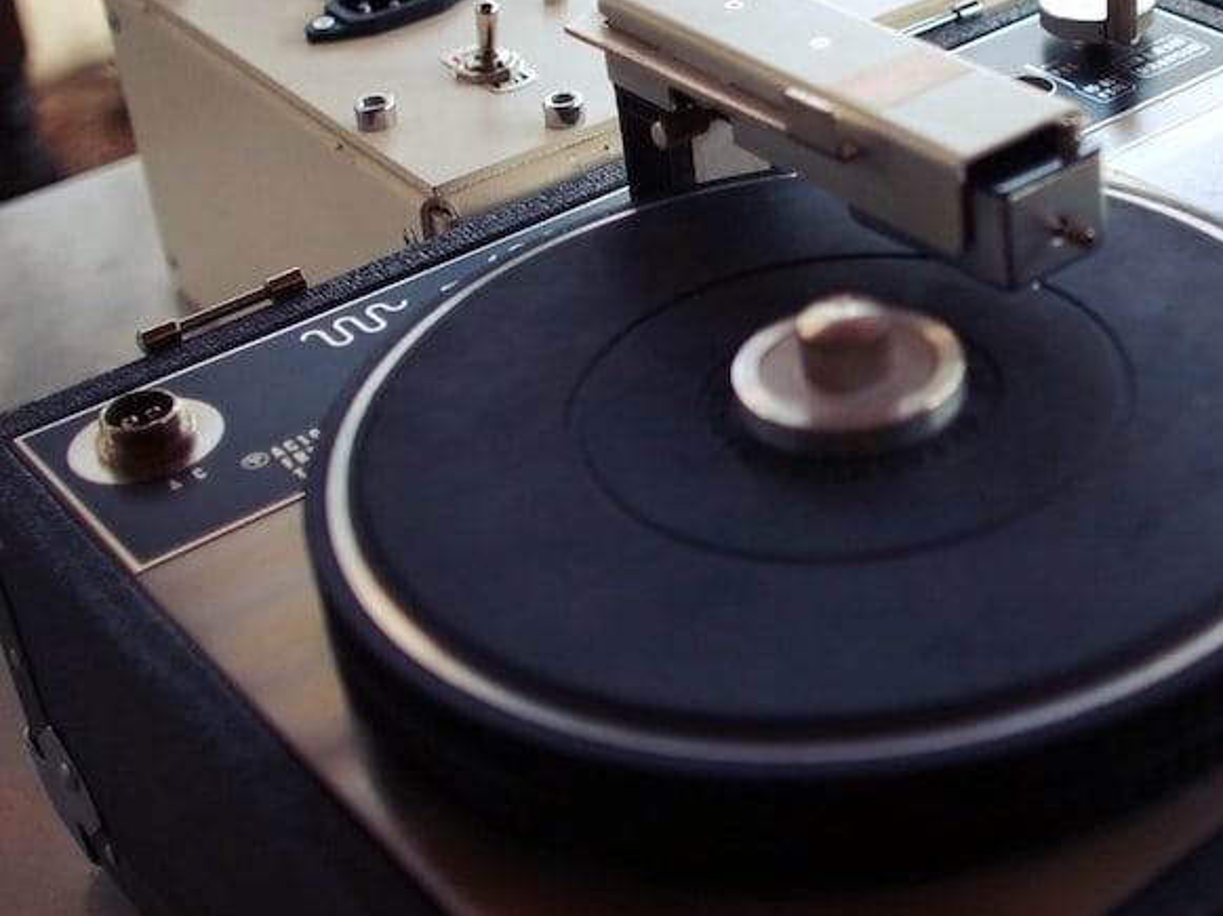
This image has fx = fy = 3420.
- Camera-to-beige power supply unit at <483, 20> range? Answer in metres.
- 0.925 m
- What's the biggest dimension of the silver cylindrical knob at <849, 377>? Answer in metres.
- 0.047 m
